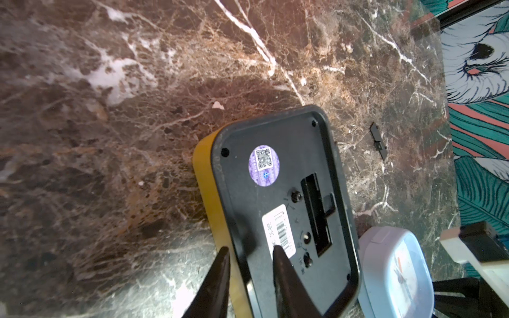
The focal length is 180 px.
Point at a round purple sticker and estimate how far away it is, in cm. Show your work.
Pixel: (264, 159)
Endpoints: (264, 145), (264, 186)
Span in the image = 186 - 145 = 41 px
Real span ≈ 2.4 cm
Distance = focal length * real span / span in the image = 180 * 2.4 / 41 = 10.5 cm
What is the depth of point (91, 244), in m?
0.093
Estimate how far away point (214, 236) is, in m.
0.121
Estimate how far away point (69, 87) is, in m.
0.092
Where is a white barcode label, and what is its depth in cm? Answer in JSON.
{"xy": [274, 220], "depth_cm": 11.0}
